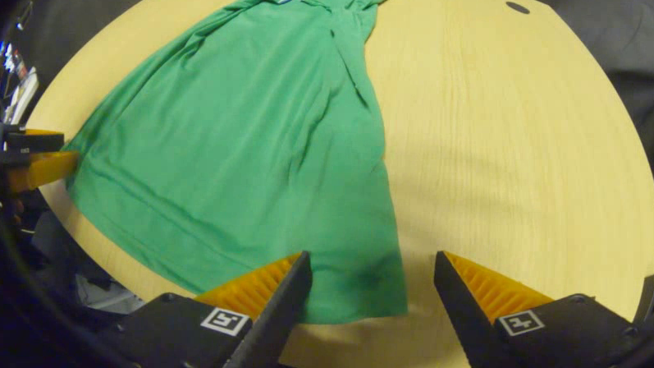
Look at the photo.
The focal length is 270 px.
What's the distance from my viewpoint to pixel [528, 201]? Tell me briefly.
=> 6.2 in, roughly.
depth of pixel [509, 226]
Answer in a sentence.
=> The camera is 6.0 in from pixel [509, 226].
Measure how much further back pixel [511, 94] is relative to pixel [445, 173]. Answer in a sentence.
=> Pixel [511, 94] is farther by 1.0 in.
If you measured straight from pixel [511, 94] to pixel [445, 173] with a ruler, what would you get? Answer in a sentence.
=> It comes to 5.3 in.
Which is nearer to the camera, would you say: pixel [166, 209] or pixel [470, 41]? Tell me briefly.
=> Pixel [166, 209], I think.
